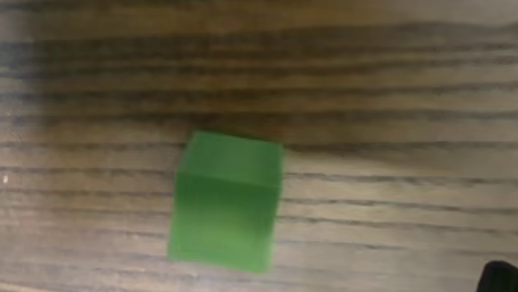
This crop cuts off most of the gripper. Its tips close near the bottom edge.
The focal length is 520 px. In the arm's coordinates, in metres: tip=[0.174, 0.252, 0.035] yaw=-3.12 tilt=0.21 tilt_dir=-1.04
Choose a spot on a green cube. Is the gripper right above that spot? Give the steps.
Green cube: at (225, 200)
Going straight down, the gripper lands at: (236, 227)
Offset right in the image ≈ -0.003 m
Offset up in the image ≈ 0.006 m
Image right, in the arm's axes = (cos(yaw), sin(yaw)) = (cos(-3.12), sin(-3.12)) = (-1.000, -0.022)
Image up, in the arm's axes = (-sin(yaw), cos(yaw)) = (0.022, -1.000)
Move = offset right · image right + offset up · image up = -0.003 · (-1.000, -0.022) + 0.006 · (0.022, -1.000) = (0.003, -0.006) m
New position = tip + move = (0.174, 0.252) + (0.003, -0.006) = (0.177, 0.246) m
Distance to move = √(0.003² + (-0.006)²) = 0.007 m
Lined up (within 0.02 m)? 0.007 < 0.02, so yes
